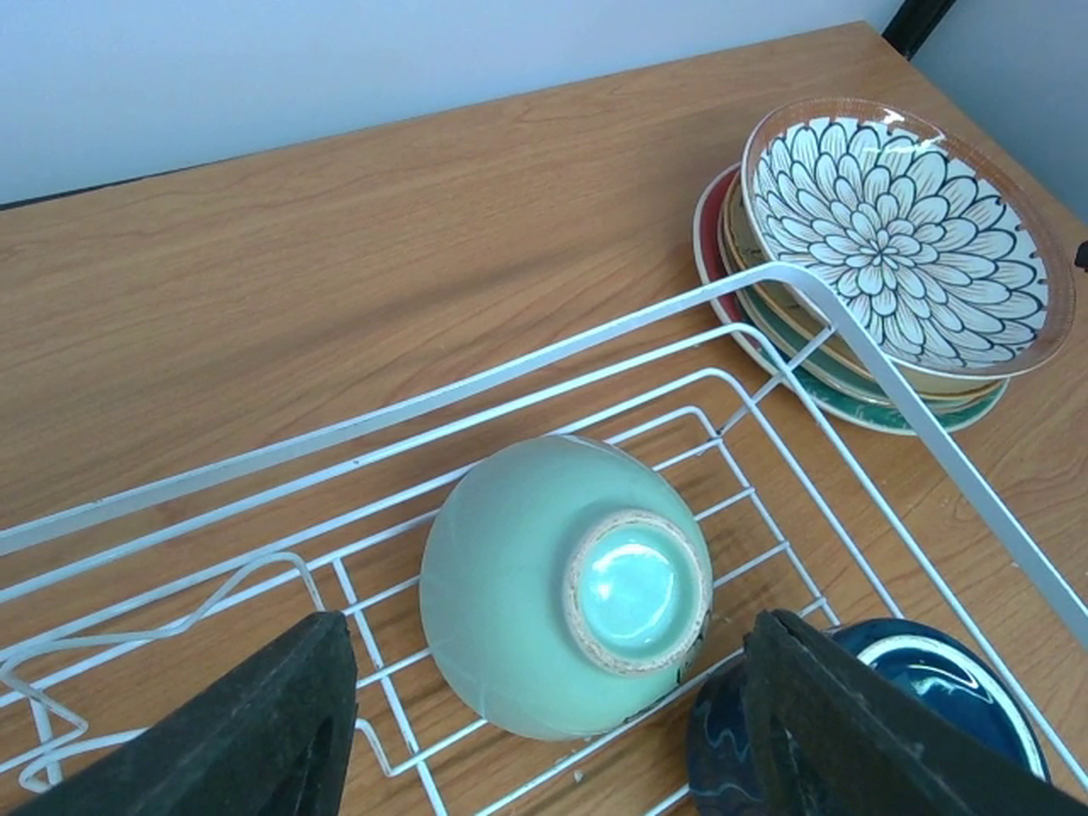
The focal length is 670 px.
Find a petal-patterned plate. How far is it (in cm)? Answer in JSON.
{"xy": [939, 254], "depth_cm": 41.2}
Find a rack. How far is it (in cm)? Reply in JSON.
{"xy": [667, 424], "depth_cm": 36.3}
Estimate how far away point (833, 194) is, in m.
0.416
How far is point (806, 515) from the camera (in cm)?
35.6
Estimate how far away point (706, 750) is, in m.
0.249
